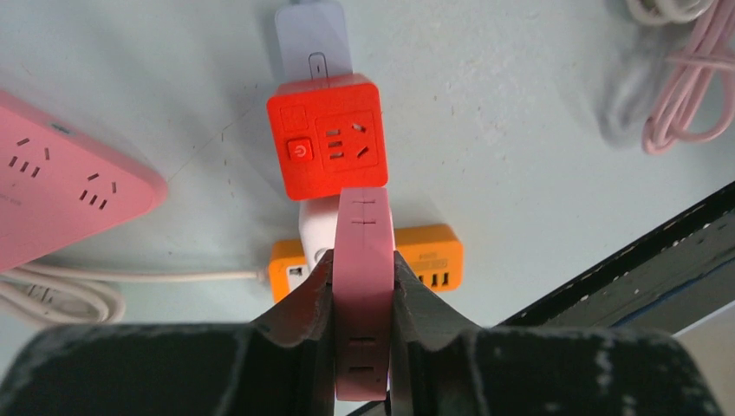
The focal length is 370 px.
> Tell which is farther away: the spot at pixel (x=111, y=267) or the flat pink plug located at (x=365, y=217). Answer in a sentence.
Given the spot at pixel (x=111, y=267) and the flat pink plug located at (x=365, y=217), the farther one from the lens is the spot at pixel (x=111, y=267).
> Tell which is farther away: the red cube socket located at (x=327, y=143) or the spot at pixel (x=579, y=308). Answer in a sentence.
Given the red cube socket located at (x=327, y=143) and the spot at pixel (x=579, y=308), the farther one from the lens is the spot at pixel (x=579, y=308).
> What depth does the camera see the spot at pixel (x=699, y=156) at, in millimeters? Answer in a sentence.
Relative to the camera, the spot at pixel (x=699, y=156) sits at a depth of 338 mm.
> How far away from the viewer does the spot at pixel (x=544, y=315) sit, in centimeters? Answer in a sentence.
The camera sees the spot at pixel (x=544, y=315) at a depth of 39.1 cm.
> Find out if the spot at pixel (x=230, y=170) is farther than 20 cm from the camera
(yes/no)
Yes.
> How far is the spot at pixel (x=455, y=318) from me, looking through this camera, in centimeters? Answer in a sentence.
The spot at pixel (x=455, y=318) appears at a camera distance of 8.0 cm.
